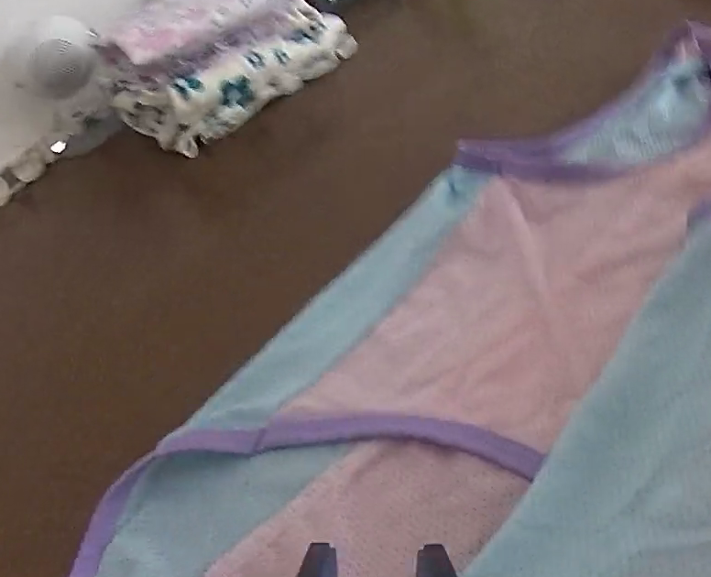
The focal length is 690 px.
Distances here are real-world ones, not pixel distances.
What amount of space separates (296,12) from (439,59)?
0.141 metres

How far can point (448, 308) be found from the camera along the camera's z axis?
28.7 centimetres

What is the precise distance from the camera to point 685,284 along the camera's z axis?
25.6 centimetres

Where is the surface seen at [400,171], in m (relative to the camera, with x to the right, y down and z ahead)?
(0.025, -0.067, 0.387)

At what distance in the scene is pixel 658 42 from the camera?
42.6 centimetres

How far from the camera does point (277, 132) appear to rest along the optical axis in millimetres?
478

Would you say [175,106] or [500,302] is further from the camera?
[175,106]

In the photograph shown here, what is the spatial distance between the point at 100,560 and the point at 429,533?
0.134 m

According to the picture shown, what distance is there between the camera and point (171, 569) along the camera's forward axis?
231 millimetres

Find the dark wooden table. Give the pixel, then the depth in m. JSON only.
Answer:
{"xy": [103, 288], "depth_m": 0.402}

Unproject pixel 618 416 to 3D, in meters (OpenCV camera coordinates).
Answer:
(0.091, 0.042, 0.222)

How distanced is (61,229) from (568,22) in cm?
41.7

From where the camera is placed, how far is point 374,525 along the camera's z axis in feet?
0.727

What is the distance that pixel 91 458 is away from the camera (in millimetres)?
296

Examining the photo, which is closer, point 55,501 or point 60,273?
point 55,501

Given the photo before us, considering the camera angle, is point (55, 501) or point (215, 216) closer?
point (55, 501)

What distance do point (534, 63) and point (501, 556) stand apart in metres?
0.356

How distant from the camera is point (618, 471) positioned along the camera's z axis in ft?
0.679
